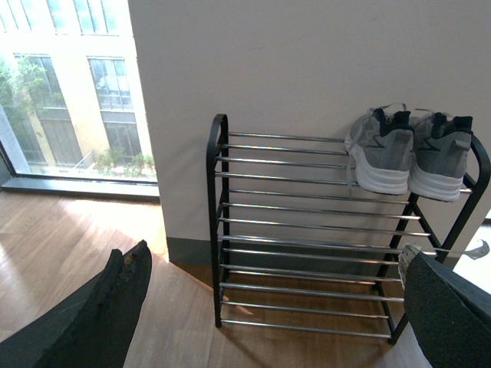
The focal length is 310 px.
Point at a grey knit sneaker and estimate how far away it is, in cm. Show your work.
Location: (442, 141)
Edge pixels: (438, 199), (442, 114)
Apparent span = √((442 - 438)² + (199 - 114)²) = 85 px
True span ≈ 13.5 cm
Distance from the camera = focal length · true span / apparent span = 310 · 13.5 / 85 = 49.2 cm
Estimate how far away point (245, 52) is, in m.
0.60
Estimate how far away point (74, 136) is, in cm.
139.9
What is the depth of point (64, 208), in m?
1.28
